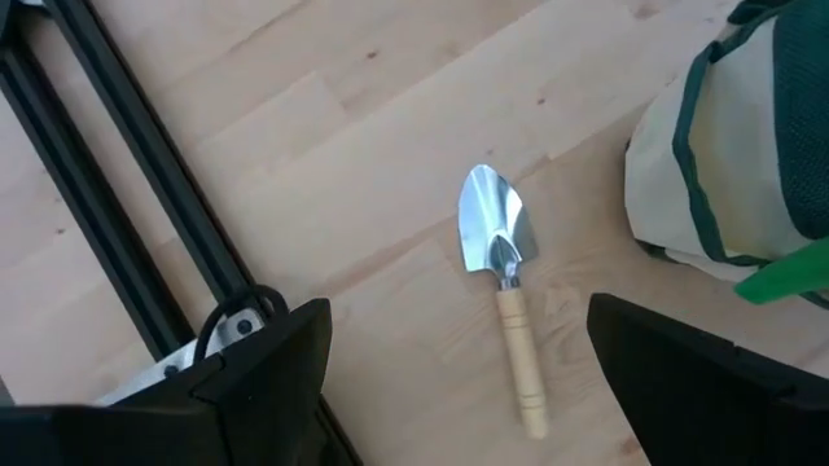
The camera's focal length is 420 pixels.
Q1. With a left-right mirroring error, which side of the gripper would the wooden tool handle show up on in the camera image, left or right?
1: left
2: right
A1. 1

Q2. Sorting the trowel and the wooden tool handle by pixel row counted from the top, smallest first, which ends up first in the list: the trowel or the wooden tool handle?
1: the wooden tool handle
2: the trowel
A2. 2

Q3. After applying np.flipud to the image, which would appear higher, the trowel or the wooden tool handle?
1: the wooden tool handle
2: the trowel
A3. 1

